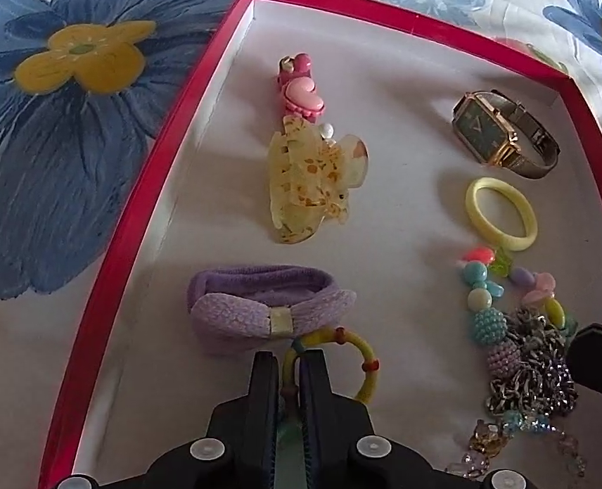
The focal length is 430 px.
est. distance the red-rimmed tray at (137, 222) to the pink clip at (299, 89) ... 10cm
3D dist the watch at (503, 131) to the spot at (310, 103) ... 9cm
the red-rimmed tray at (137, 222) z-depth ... 13cm
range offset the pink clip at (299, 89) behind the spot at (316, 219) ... 3cm
